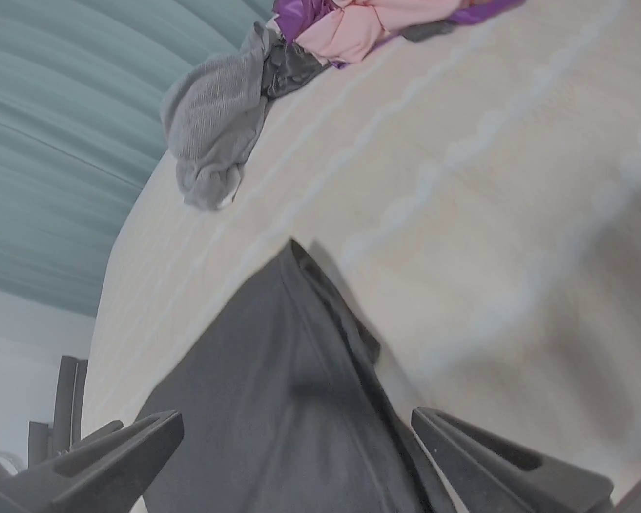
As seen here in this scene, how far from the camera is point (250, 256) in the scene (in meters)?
0.222

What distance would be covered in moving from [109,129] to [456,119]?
165.4 centimetres

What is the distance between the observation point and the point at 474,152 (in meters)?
0.130

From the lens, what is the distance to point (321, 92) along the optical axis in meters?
0.265

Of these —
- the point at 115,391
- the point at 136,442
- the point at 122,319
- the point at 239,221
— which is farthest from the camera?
the point at 122,319

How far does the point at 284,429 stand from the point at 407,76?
0.273 m

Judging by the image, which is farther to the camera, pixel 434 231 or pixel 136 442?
pixel 434 231

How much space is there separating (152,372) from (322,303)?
0.303 metres

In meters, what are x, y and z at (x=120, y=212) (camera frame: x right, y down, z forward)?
(-1.324, -0.337, 1.394)

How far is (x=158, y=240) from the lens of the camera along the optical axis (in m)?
0.466

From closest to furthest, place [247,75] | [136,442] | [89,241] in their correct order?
1. [136,442]
2. [247,75]
3. [89,241]

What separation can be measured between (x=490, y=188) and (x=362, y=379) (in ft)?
0.373

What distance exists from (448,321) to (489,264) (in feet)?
0.106

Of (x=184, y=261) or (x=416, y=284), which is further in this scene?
(x=184, y=261)

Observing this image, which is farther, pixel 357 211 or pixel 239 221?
pixel 239 221

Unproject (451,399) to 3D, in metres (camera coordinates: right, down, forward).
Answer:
(0.058, 0.059, 0.092)

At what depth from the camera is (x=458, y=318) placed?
10.5 cm

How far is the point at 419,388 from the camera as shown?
102 millimetres

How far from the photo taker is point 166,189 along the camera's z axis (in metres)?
0.612

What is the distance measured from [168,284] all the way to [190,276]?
0.076 meters

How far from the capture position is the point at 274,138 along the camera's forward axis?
11.36 inches

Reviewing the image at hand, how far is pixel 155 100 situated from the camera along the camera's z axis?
1079 mm

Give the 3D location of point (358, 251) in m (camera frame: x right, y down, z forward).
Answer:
(0.023, -0.003, 0.152)
